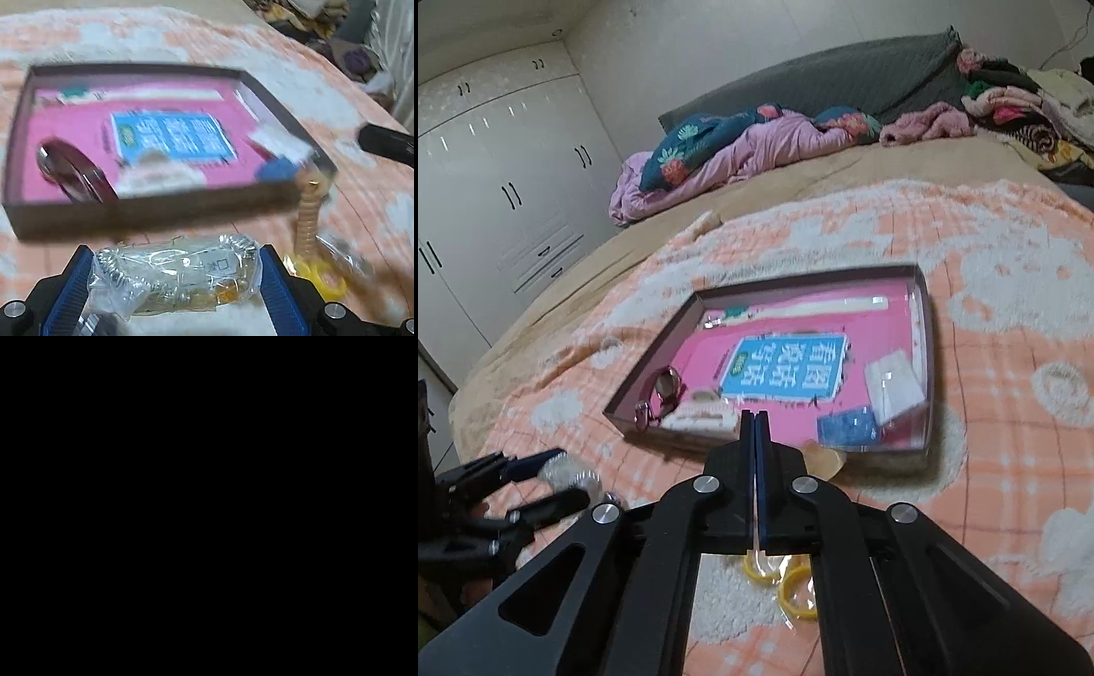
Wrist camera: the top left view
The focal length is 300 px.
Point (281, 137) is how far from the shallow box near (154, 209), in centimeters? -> 18.2 cm.
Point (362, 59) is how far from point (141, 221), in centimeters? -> 163.5 cm.
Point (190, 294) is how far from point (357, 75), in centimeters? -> 164.0 cm.
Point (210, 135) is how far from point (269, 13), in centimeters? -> 151.1 cm.
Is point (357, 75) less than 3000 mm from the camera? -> Yes.
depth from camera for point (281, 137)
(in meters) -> 0.332 m.
